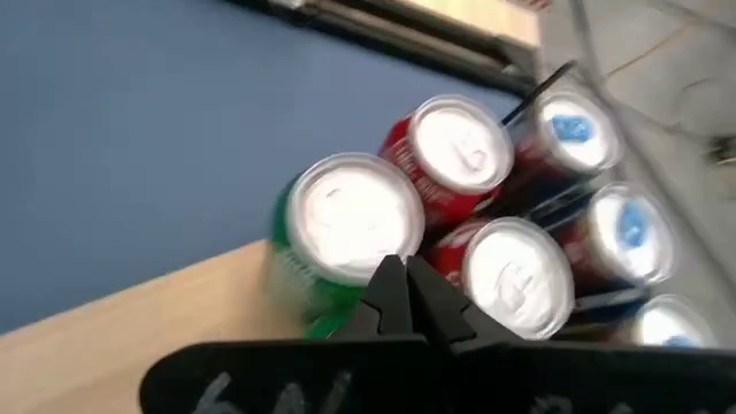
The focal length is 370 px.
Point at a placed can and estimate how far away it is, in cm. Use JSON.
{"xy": [614, 236], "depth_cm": 17.7}
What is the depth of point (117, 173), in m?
0.283
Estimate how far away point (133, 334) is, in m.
0.210
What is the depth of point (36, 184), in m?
0.262
